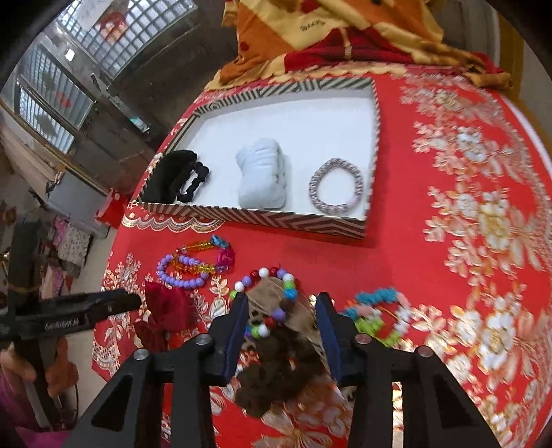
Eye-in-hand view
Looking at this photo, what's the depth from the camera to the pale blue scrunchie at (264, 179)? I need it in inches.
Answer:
~7.4 inches.
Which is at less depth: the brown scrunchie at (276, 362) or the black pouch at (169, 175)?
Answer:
The brown scrunchie.
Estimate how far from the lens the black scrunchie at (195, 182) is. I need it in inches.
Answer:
~10.4 inches.
